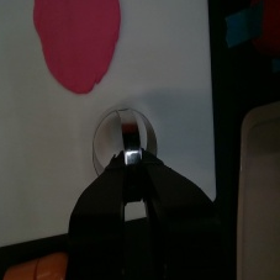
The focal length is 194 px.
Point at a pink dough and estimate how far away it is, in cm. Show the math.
Location: (78, 36)
Edges: (40, 36), (117, 36)
Apparent size = 117 − 40 = 77 px
True size ≈ 8.3 cm
Depth = focal length × true size ÷ apparent size = 194 × 8.3 ÷ 77 = 20.9 cm
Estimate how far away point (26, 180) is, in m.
0.231
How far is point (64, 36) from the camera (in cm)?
20.5
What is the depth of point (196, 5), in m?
0.207
